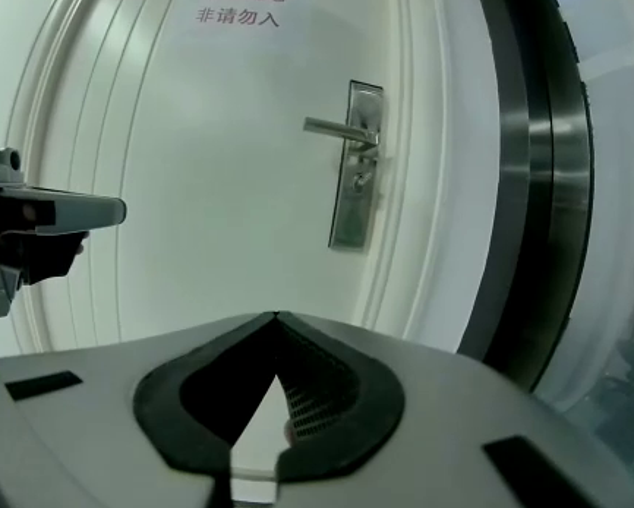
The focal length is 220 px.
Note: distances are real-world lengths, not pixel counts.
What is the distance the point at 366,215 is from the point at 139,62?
570mm

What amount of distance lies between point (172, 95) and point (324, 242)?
414 mm

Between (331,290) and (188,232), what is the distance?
300 mm

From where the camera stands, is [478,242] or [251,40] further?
[478,242]

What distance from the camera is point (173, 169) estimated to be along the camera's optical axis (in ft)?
1.083

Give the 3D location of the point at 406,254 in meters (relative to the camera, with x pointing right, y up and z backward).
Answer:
(0.167, -0.003, -0.416)

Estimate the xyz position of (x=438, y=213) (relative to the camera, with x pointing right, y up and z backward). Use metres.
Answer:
(0.229, 0.068, -0.396)

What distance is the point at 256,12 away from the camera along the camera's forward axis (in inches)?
10.66

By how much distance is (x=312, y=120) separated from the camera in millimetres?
296

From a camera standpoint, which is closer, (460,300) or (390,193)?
(390,193)

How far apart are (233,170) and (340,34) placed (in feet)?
1.205

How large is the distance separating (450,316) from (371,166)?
38.4 cm

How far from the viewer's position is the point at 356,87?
35.3 cm

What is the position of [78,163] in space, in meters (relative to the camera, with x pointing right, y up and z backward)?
(-0.503, 0.167, -0.276)

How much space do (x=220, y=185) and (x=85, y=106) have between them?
381 mm

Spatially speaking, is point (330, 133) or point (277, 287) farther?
point (277, 287)

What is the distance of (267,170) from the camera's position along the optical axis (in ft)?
1.208

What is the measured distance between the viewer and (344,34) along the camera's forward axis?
32.1 centimetres

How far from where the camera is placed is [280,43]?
11.95 inches

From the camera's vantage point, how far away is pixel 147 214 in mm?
341

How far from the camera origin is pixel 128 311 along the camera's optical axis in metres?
0.382
